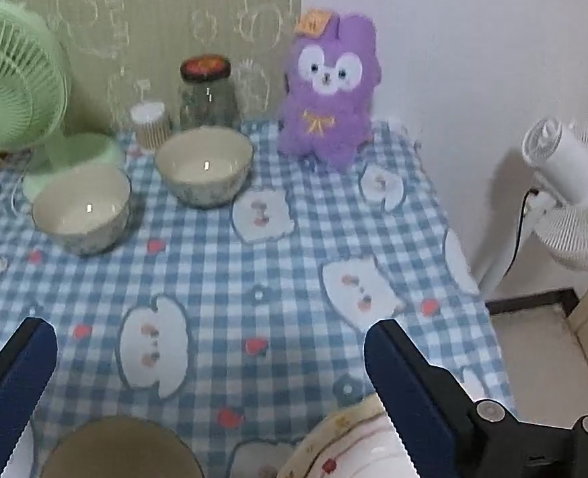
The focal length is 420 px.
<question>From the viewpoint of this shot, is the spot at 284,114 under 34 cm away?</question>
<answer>nope</answer>
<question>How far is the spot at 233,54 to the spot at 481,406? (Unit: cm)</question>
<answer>Close to 60.7 cm.</answer>
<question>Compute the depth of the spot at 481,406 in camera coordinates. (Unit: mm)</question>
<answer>Depth: 79 mm.</answer>
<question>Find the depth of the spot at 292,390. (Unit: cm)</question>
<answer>It's 36.9 cm away.</answer>
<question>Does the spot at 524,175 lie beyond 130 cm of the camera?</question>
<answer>nope</answer>
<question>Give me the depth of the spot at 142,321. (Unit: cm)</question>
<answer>The depth is 40.9 cm.</answer>
